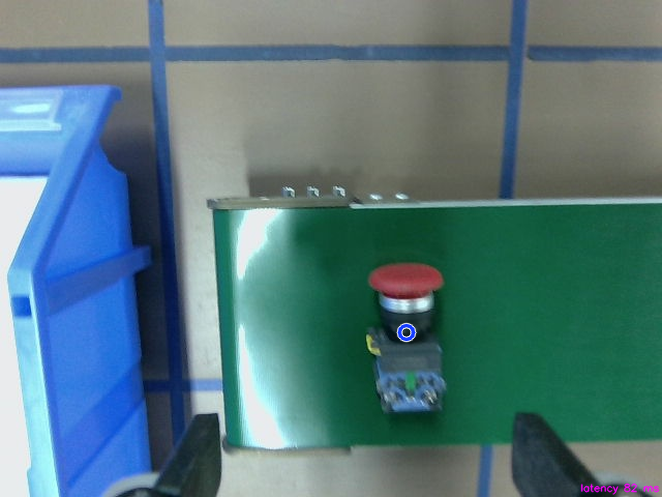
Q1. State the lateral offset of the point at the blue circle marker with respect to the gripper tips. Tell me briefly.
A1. 0.028 metres right.

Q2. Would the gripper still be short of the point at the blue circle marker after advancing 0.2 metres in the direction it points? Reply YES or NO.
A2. NO.

